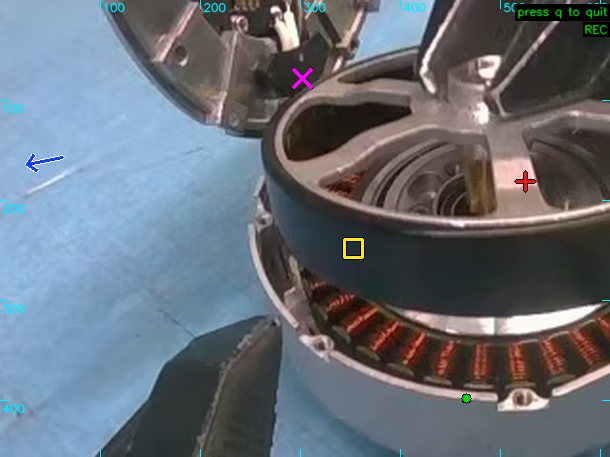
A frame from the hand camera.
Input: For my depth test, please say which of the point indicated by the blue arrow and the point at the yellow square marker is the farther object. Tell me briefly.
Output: Probably the point indicated by the blue arrow.
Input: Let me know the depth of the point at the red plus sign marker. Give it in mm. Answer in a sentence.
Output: Its depth is about 109 millimetres.
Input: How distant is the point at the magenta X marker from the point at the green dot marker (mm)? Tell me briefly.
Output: ~79 millimetres
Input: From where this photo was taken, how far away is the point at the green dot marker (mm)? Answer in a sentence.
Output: The camera is 111 millimetres from the point at the green dot marker.
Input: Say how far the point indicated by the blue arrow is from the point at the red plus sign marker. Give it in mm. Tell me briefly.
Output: Roughly 170 millimetres in a straight line.
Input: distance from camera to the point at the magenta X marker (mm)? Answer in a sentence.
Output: I'd estimate 159 millimetres.
